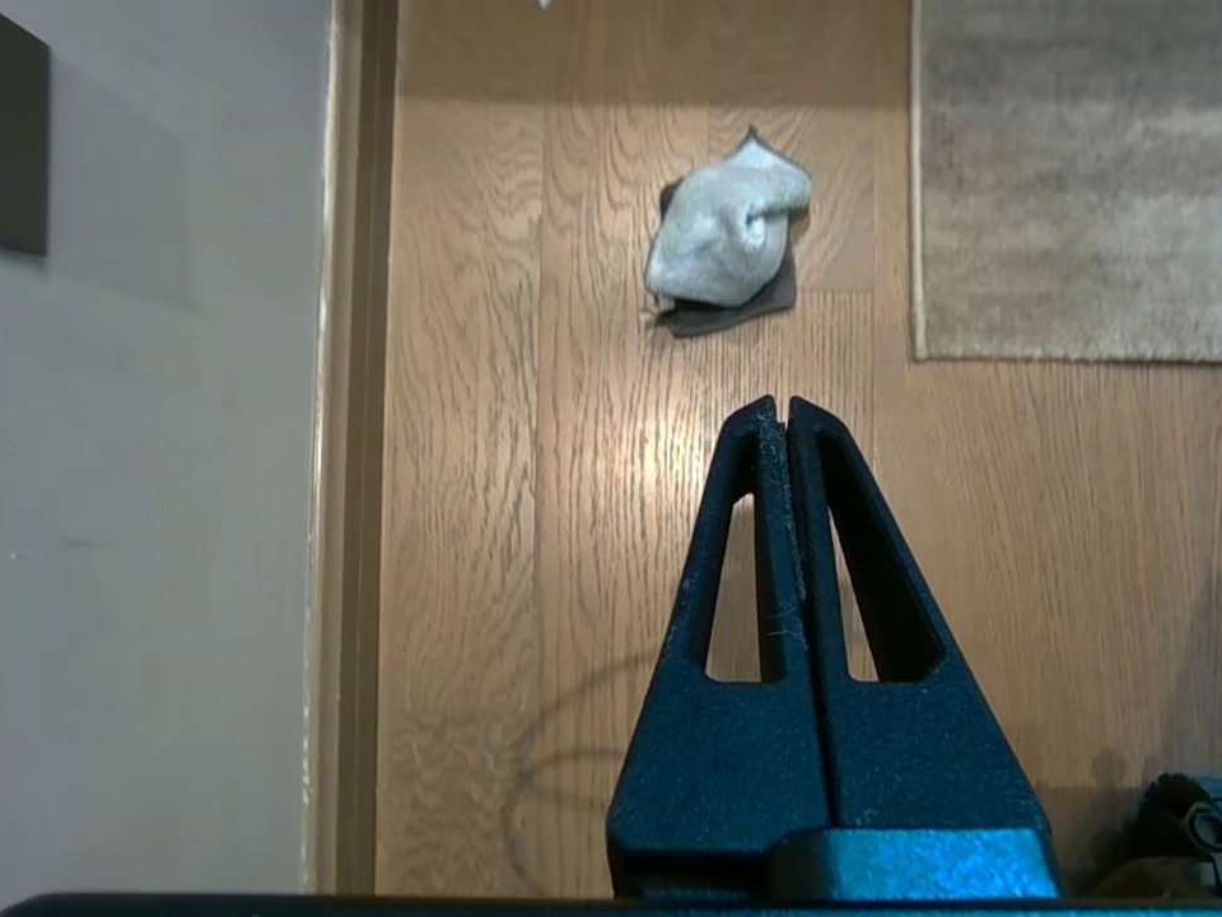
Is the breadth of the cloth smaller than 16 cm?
yes
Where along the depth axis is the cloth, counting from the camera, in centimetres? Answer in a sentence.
The cloth sits about 52.9 cm away.
